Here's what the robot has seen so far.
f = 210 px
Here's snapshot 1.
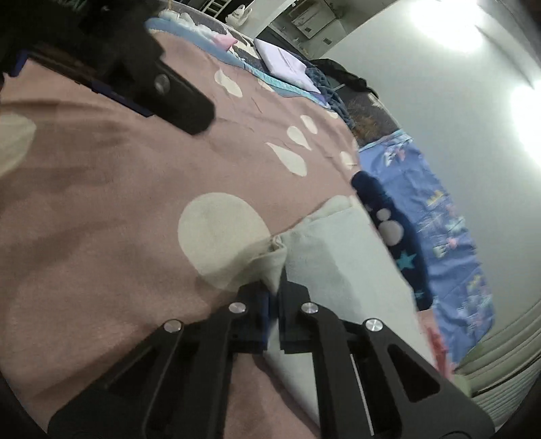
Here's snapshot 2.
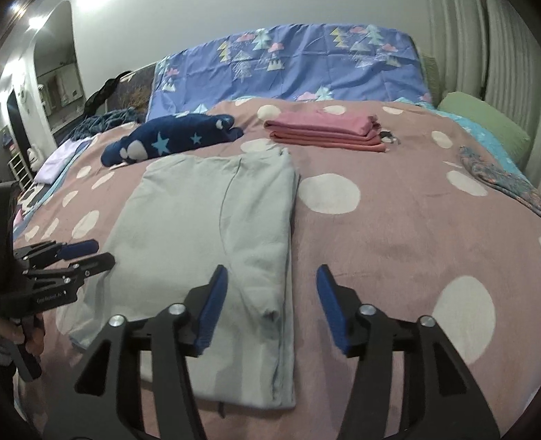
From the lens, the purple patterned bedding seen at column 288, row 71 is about 0.815 m away.
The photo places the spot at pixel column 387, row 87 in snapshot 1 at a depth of 1.098 m.
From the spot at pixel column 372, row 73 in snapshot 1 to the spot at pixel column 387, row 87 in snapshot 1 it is 0.193 m.
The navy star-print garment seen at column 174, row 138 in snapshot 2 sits 0.413 m from the camera.
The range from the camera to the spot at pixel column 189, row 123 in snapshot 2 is 0.404 m.
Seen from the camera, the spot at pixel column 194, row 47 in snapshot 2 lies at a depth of 0.834 m.
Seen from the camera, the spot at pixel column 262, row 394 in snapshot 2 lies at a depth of 0.101 m.
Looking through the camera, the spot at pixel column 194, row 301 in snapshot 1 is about 0.088 m away.
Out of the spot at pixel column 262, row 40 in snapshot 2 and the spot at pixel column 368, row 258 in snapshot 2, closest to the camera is the spot at pixel column 368, row 258 in snapshot 2.
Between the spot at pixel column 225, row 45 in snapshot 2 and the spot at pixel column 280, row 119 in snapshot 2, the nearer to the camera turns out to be the spot at pixel column 280, row 119 in snapshot 2.
